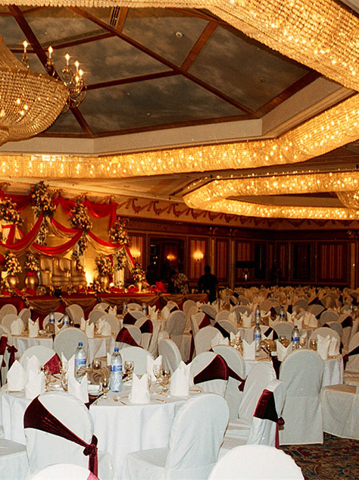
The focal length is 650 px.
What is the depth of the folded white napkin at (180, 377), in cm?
453.9
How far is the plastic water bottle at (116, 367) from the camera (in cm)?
459.0
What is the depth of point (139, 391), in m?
4.312
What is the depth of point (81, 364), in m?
5.023
